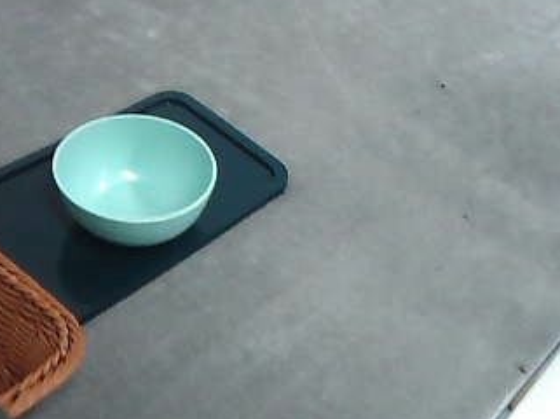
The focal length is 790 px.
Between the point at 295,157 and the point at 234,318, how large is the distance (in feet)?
0.647

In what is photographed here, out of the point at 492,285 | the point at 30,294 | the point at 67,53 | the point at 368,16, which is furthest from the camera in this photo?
the point at 368,16

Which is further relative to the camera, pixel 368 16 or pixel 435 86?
pixel 368 16

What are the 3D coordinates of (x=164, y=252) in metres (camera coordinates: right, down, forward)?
(-0.090, 0.034, 0.622)

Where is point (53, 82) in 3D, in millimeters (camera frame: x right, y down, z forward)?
(-211, -118, 753)

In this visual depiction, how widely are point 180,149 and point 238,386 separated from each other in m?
0.205

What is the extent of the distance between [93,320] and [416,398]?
0.779 ft

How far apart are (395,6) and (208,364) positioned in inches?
22.06

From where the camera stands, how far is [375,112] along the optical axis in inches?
31.32

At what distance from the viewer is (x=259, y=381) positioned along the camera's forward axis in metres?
0.551

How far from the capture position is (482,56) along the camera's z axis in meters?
0.900

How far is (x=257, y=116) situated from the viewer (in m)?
0.763

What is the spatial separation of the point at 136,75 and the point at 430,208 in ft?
1.020

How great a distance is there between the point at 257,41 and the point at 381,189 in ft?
0.794

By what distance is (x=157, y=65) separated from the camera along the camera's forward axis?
797 mm

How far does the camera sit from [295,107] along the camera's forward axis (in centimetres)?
78.3

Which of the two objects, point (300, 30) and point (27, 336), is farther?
point (300, 30)

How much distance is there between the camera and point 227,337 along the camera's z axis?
57.5cm

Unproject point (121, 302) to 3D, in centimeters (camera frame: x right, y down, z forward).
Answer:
(-11.6, 6.9, 58.4)

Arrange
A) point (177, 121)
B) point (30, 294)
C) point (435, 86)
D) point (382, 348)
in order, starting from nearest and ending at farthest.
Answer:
point (30, 294)
point (382, 348)
point (177, 121)
point (435, 86)

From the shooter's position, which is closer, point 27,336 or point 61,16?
point 27,336

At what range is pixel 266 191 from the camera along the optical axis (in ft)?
2.247

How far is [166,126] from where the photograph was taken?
0.647m
